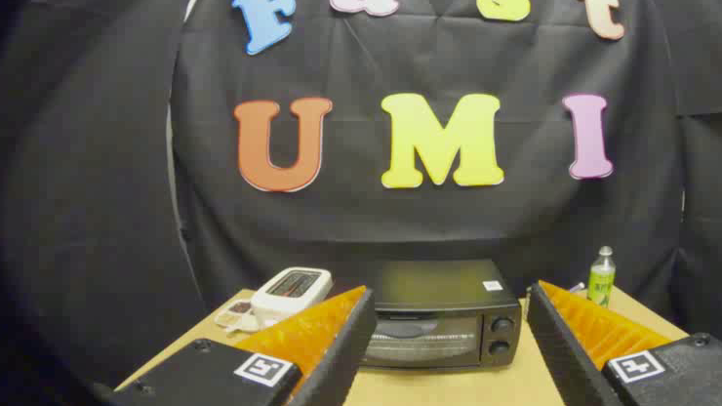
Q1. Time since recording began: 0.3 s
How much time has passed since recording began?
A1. 0.3 seconds

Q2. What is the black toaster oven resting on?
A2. The light-coloured table

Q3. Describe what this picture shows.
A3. A gripper with two orange-lined fingers faces a table holding a black toaster oven, a white device and a bottle, with colourful letters on a black cloth behind.

Q4. What's the distance to the closed toaster oven located at (x=442, y=314) from the camera position? Give it in inches. Number only.
A4. 17.9

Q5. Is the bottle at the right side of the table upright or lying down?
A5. Upright

